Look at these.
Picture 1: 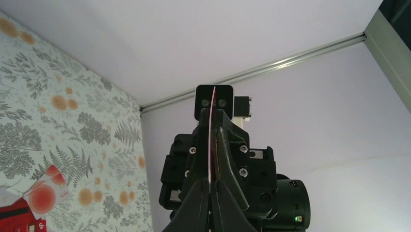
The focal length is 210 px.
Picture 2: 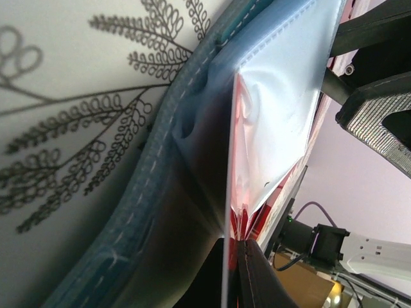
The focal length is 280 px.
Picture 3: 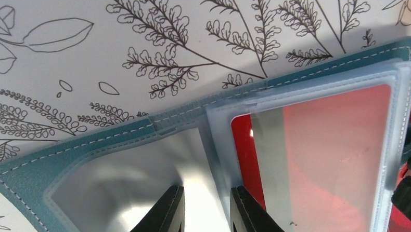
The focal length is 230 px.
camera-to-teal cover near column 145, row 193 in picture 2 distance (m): 0.054
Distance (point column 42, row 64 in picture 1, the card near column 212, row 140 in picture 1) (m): 0.558
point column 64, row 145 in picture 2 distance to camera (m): 0.036
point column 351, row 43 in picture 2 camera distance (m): 0.114
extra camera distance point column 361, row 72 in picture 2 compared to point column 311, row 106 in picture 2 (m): 0.033
